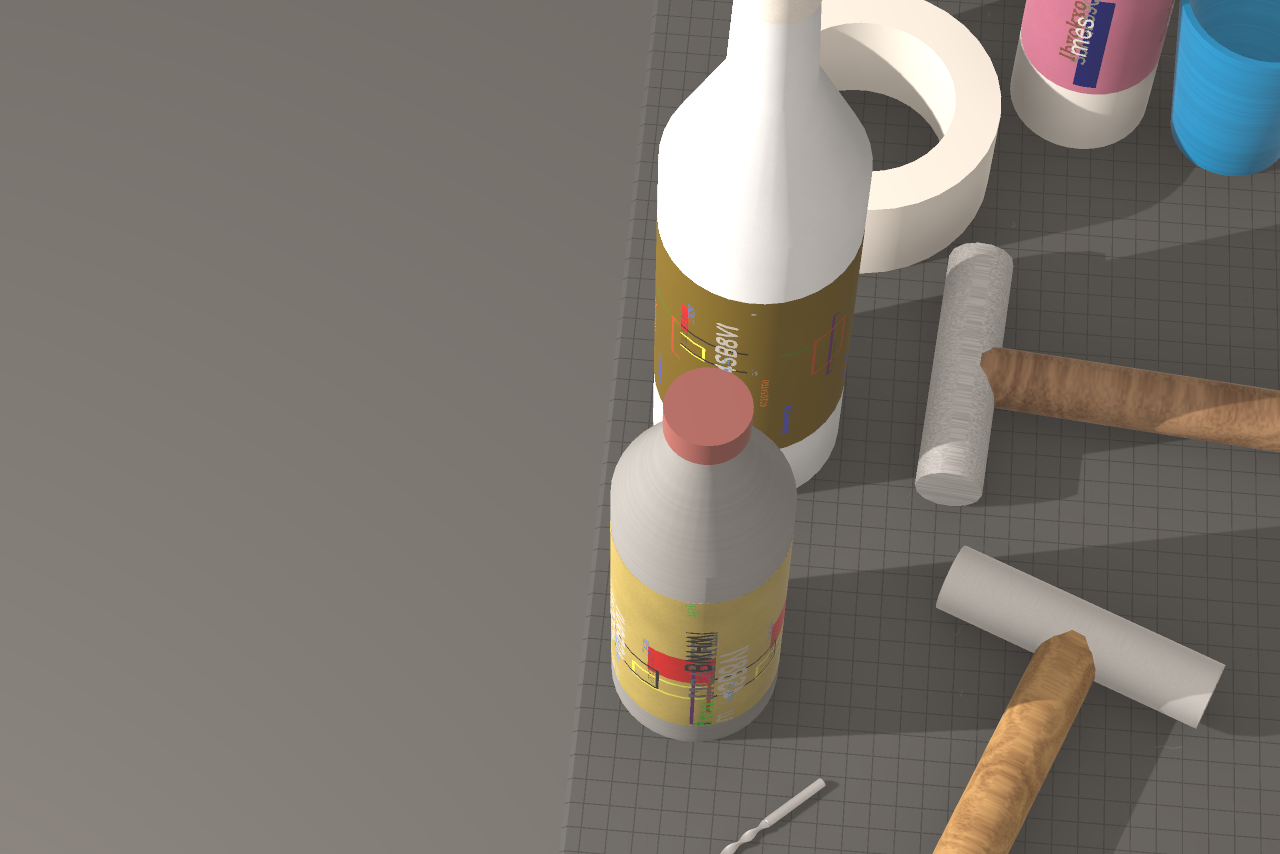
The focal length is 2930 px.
Report the depth value at point (601, 600).
a) 76.8 centimetres b) 115.7 centimetres c) 174.2 centimetres
b
Work out whether the bottle at pixel (700, 562) or the hammer at pixel (1053, 387) is the more distant one.
a) the hammer b) the bottle
a
What depth does the camera see point (854, 199) at?
a) 192.1 centimetres b) 102.3 centimetres c) 360.9 centimetres d) 677.8 centimetres
b
